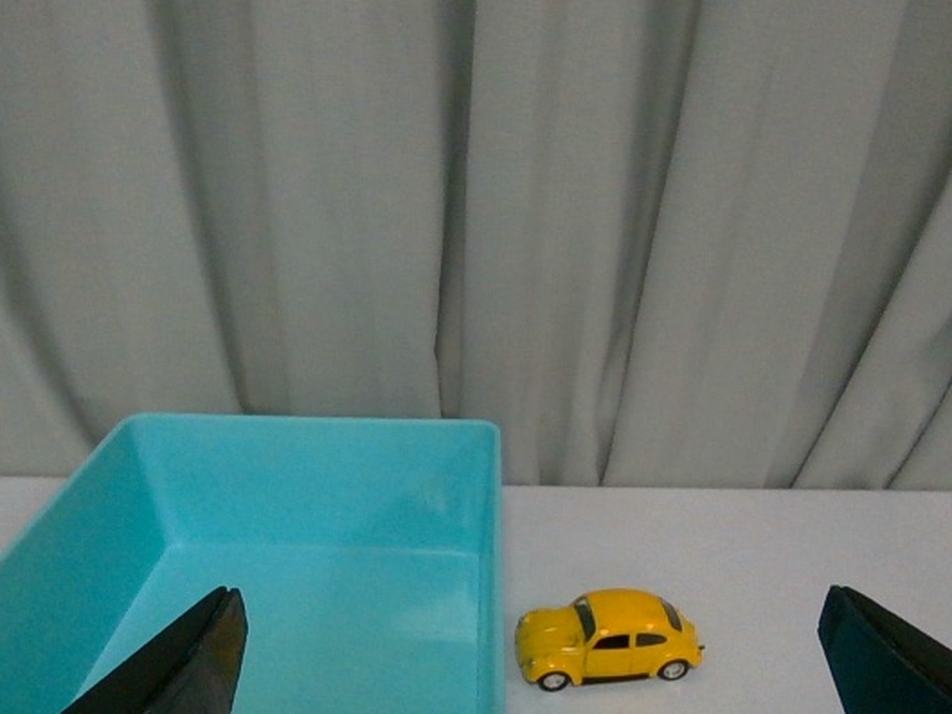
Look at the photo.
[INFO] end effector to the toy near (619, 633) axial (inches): 8.1
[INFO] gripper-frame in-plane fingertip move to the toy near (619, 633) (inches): 3.1 to the right, 8.4 down
